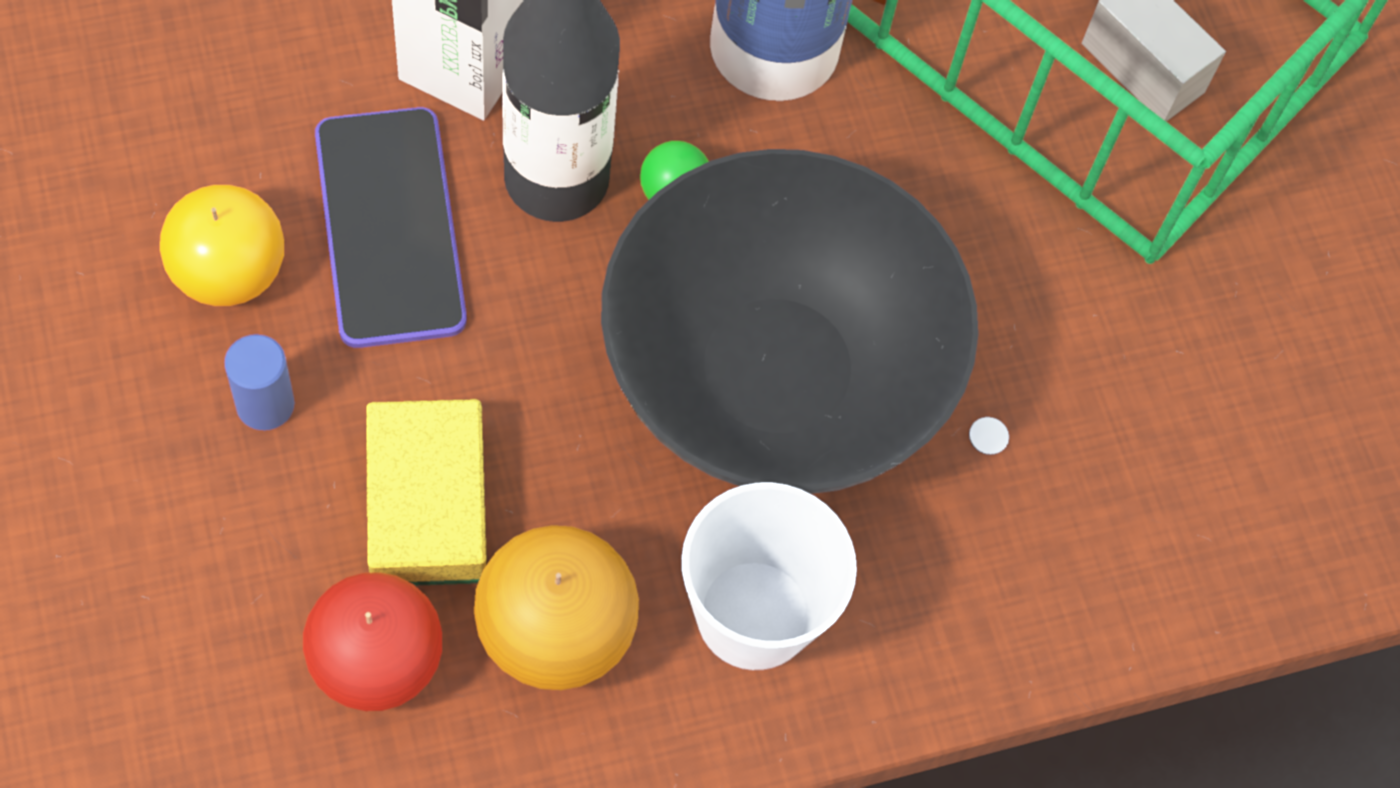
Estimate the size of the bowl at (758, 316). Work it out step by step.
Real size ≈ 19.8 cm
Endpoints: (601, 301), (977, 339)
Size in the image = √((977 - 601)² + (339 - 301)²) = 378 px
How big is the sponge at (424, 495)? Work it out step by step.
Real size ≈ 9.6 cm
Endpoints: (422, 401), (427, 584)
Size in the image = √((427 - 422)² + (584 - 401)²) = 183 px
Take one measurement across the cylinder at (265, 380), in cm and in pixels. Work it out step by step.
Real size ≈ 2.9 cm
Endpoints: (231, 389), (288, 375)
Size in the image = √((288 - 231)² + (389 - 375)²) = 59 px
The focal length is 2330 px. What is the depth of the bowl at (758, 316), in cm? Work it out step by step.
Distance from the camera = focal length × real size / size in the image = 2330 × 19.8 / 378 = 122.0 cm
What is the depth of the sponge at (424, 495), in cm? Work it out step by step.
Distance from the camera = focal length × real size / size in the image = 2330 × 9.6 / 183 = 122.2 cm
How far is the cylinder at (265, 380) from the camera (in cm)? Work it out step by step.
Distance from the camera = focal length × real size / size in the image = 2330 × 2.9 / 59 = 114.5 cm
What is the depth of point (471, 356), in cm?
126.5
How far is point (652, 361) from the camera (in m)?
1.251
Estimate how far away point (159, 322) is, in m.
1.260
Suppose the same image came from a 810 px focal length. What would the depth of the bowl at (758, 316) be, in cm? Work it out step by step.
Distance from the camera = focal length × real size / size in the image = 810 × 19.8 / 378 = 42.4 cm
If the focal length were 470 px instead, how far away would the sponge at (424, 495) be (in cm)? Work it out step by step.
Distance from the camera = focal length × real size / size in the image = 470 × 9.6 / 183 = 24.7 cm
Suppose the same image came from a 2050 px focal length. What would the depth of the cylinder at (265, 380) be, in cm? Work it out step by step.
Distance from the camera = focal length × real size / size in the image = 2050 × 2.9 / 59 = 100.8 cm
